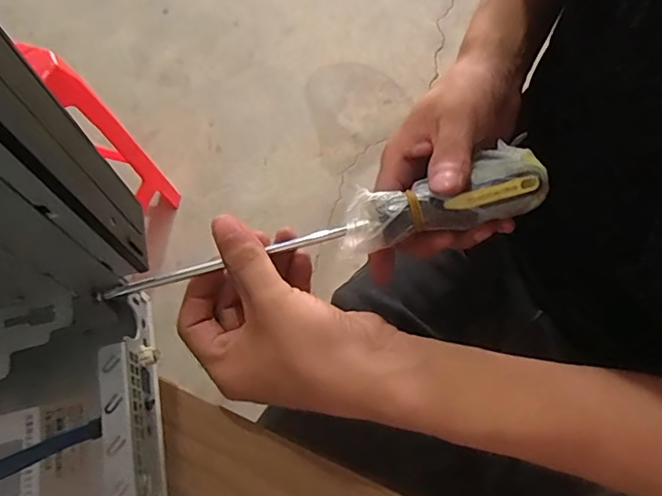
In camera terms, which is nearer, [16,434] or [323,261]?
[16,434]

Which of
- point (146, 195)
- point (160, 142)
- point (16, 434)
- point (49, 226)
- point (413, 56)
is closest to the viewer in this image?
point (49, 226)

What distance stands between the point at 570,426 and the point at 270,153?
41.60 inches

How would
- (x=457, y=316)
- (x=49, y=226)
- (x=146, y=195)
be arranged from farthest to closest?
1. (x=146, y=195)
2. (x=457, y=316)
3. (x=49, y=226)

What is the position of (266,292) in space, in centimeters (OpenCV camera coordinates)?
(-3.2, 2.3, 26.9)

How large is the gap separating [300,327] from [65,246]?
0.113 meters

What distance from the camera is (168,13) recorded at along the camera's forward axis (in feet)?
4.624

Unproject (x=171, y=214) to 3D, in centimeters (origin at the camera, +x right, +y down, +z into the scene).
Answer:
(-34.6, -7.3, 117.1)

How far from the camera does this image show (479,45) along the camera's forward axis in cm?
32.8

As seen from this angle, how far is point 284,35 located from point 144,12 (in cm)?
36.2

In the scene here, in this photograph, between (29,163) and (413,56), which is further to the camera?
(413,56)

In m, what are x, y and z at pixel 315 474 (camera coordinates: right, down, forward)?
(-0.008, 0.122, 0.280)

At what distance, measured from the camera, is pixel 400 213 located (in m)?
0.291

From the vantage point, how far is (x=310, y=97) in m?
1.303

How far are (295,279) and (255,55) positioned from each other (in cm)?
117.7

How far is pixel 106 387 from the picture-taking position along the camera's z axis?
26.4 cm

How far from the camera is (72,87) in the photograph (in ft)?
2.771

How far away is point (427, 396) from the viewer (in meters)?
0.250

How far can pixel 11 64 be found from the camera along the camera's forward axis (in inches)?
7.60

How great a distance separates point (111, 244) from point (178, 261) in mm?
897

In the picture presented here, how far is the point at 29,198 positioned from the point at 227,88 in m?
1.164

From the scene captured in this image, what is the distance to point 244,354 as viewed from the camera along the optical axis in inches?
10.70

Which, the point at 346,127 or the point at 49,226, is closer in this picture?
the point at 49,226
